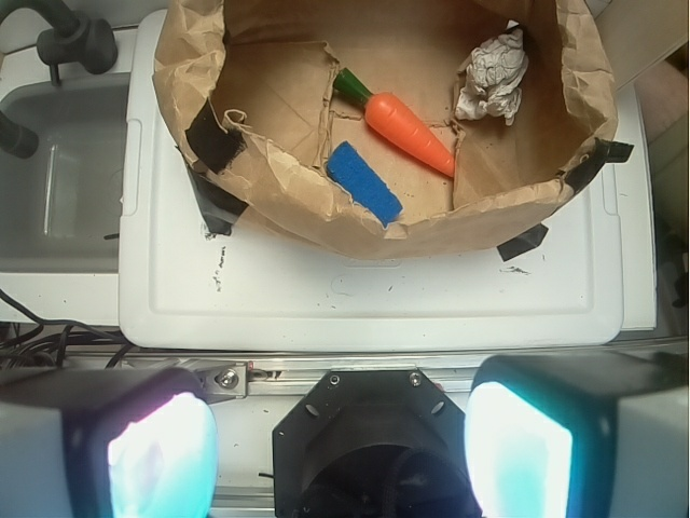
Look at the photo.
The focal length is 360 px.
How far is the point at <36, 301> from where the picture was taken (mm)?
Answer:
305 mm
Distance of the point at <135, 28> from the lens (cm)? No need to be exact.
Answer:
32 cm
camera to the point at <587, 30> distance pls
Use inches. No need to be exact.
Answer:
7 in
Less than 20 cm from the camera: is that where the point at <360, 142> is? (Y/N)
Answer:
N
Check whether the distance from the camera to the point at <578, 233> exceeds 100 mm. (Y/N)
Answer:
Y
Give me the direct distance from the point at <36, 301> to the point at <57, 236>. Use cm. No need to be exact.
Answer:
6 cm
